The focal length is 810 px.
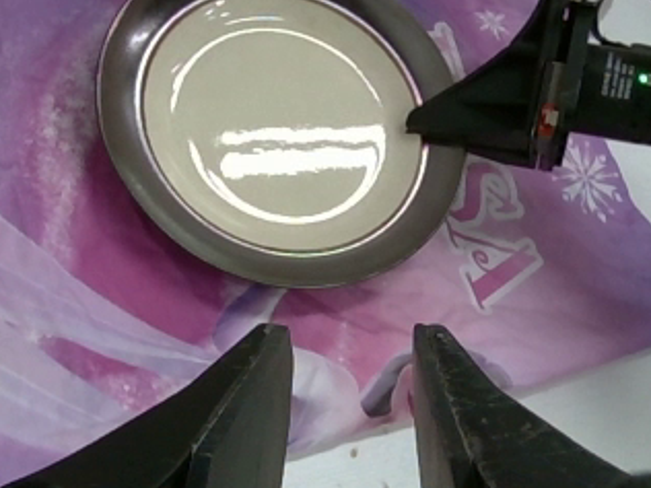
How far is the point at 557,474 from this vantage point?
0.076 m

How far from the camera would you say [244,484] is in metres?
0.107

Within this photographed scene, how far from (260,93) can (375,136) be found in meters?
0.079

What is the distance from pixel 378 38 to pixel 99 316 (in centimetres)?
26.9

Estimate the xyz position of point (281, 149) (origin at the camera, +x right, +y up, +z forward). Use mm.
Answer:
(-27, 59, 502)

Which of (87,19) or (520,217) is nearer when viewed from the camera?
(87,19)

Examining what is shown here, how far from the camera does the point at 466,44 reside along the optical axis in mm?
631

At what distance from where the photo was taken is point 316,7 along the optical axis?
54.8cm

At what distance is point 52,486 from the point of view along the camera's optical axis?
2.96 inches

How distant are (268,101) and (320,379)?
18.3 cm

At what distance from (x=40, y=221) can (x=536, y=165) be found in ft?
0.973

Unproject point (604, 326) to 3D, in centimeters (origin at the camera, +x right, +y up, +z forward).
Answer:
(19.3, -5.7, 54.5)

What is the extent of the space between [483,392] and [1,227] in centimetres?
36.5

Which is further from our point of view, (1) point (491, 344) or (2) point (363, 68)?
(2) point (363, 68)

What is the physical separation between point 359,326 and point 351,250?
4.5 centimetres

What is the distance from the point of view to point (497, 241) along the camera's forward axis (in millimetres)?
548

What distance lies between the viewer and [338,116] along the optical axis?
0.527 m

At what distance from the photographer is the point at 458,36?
63.2 centimetres

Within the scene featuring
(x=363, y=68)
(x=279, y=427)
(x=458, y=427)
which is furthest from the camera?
(x=363, y=68)

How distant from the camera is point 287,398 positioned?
0.515 ft

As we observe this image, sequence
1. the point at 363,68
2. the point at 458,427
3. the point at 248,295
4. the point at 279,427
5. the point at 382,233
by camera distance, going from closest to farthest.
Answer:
1. the point at 458,427
2. the point at 279,427
3. the point at 248,295
4. the point at 382,233
5. the point at 363,68

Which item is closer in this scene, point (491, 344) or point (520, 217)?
point (491, 344)

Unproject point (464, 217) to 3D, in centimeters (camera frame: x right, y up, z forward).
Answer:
(9.5, 1.8, 54.6)
